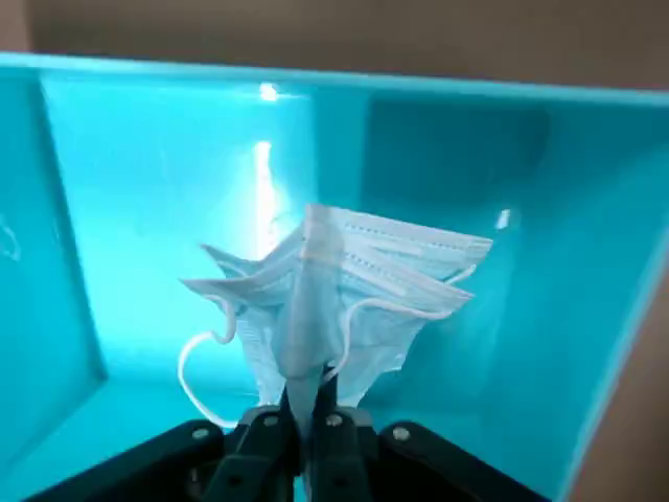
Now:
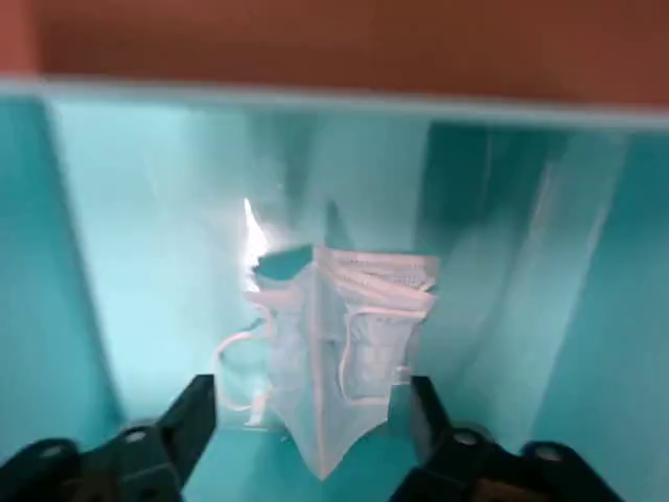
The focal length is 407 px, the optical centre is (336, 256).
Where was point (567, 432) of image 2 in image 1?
[509, 401]
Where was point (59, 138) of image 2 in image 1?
[49, 114]
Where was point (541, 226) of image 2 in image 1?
[482, 202]
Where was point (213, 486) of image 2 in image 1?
hidden
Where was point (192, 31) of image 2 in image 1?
[162, 21]
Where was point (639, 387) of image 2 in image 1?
[558, 349]
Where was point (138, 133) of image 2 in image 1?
[117, 111]
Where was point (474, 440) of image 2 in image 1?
on the gripper
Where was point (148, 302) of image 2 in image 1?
[128, 266]
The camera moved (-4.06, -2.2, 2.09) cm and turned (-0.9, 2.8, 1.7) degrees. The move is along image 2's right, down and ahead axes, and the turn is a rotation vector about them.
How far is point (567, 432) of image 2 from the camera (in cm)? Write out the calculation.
Same point in image 1: (509, 401)
Lens distortion: small
Corrected for the turn = (509, 401) rotated by (0.9, -2.8, -1.7) degrees = (489, 386)
Shift in x = 489 - 567 = -78 px
Pixels from centre = 489 - 336 = 153 px
Depth = (focal length * move right - pixels from centre * move ahead) / shift = (407 * (-4.06) - 153 * 2.09) / (-78) = (-1652.42 - 319.77) / (-78) = -1972.19 / (-78) = 25.3 cm
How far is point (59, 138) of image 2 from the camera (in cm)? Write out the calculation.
Same point in image 1: (49, 114)
Lens distortion: small
Corrected for the turn = (49, 114) rotated by (0.9, -2.8, -1.7) degrees = (12, 111)
Shift in x = 12 - 59 = -47 px
Pixels from centre = 12 - 336 = -324 px
Depth = (focal length * move right - pixels from centre * move ahead) / shift = (407 * (-4.06) - (-324) * 2.09) / (-47) = (-1652.42 - (-677.16)) / (-47) = -975.26 / (-47) = 20.8 cm
